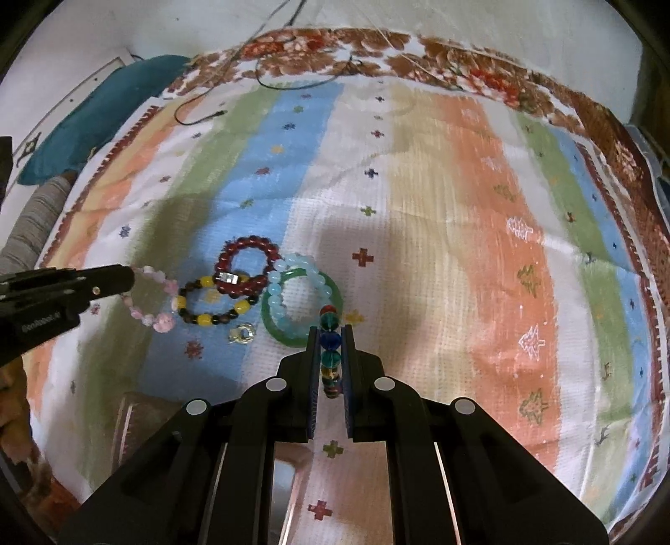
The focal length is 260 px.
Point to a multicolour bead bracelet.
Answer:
(330,348)

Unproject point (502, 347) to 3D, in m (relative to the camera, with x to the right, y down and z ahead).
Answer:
(0.158, 0.069, 0.197)

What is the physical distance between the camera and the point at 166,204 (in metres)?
0.30

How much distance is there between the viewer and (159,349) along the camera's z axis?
0.21m

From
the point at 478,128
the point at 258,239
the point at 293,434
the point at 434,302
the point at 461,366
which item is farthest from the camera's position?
the point at 478,128

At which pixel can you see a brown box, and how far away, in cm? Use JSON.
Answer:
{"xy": [138, 415], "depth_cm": 13.6}

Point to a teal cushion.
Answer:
(92, 122)

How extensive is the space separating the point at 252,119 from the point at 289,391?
1.516 feet

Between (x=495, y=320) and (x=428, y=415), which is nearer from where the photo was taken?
(x=428, y=415)

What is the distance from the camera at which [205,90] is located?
1.634 feet

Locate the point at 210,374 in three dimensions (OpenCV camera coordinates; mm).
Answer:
(-112, 90, 200)

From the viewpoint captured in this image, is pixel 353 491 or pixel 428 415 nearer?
pixel 428 415

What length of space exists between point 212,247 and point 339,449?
0.778 ft

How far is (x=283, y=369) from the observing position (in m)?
0.09

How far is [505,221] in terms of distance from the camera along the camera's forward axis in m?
0.26

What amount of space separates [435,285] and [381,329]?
67 millimetres

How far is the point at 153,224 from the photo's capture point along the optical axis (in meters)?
0.28

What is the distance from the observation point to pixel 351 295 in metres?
0.23

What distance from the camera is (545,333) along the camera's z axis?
0.646 feet

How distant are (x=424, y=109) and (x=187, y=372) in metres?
0.53
